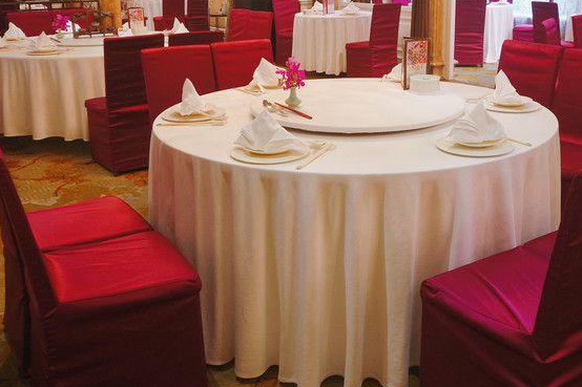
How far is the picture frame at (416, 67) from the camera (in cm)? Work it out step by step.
Edges: (407, 37), (407, 89)
Actual size ≈ 26.5 cm
Size in the image = 89 - 37 = 52 px
Focal length ≈ 670 px
Depth = focal length · actual size / size in the image = 670 · 26.5 / 52 = 341.4 cm
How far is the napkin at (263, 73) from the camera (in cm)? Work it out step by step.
Edges: (264, 58), (248, 90)
Actual size ≈ 18.8 cm
Size in the image = √((264 - 248)² + (90 - 58)²) = 36 px
Depth = focal length · actual size / size in the image = 670 · 18.8 / 36 = 349.9 cm
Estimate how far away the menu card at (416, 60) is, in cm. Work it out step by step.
Edges: (407, 37), (407, 89)
Actual size ≈ 26.5 cm
Size in the image = 89 - 37 = 52 px
Depth = focal length · actual size / size in the image = 670 · 26.5 / 52 = 341.4 cm
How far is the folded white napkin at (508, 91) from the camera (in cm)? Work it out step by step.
Edges: (497, 73), (523, 105)
Actual size ≈ 19.1 cm
Size in the image = √((523 - 497)² + (105 - 73)²) = 41 px
Depth = focal length · actual size / size in the image = 670 · 19.1 / 41 = 312.1 cm
